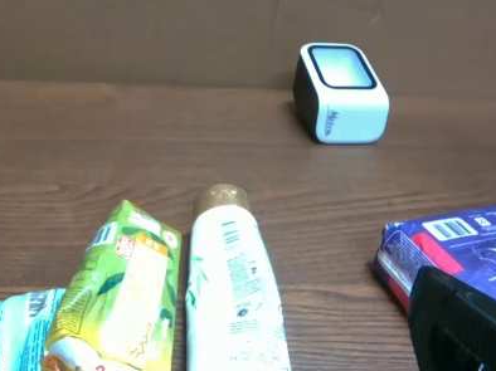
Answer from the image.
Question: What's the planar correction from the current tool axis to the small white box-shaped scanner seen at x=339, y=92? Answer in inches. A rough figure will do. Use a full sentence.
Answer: To line the gripper up with the small white box-shaped scanner seen at x=339, y=92 in its own frame, it should move 7 in right and 3 in down.

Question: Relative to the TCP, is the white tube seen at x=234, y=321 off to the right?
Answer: yep

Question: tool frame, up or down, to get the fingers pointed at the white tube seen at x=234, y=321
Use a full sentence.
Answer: In the gripper's frame, the vertical direction toward the white tube seen at x=234, y=321 is down.

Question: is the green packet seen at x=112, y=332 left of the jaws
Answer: yep

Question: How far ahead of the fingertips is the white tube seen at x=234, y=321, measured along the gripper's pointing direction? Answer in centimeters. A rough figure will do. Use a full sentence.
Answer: The forward offset of the white tube seen at x=234, y=321 from the gripper's fingertips along the gripper's axis is 10 cm.

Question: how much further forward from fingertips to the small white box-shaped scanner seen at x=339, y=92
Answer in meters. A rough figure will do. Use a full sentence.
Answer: Counting only the direction the gripper points, the small white box-shaped scanner seen at x=339, y=92 is ahead of the jaw tips by 0.39 m.

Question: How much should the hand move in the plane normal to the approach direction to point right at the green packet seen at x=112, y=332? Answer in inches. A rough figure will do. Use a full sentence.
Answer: The alignment correction needed for the green packet seen at x=112, y=332 in the gripper's own frame is 2 in left and 5 in down.

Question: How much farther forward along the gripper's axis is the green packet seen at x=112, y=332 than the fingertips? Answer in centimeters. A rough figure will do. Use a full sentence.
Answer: Along the tool axis, the green packet seen at x=112, y=332 sits beyond the tool tip by 8 cm.

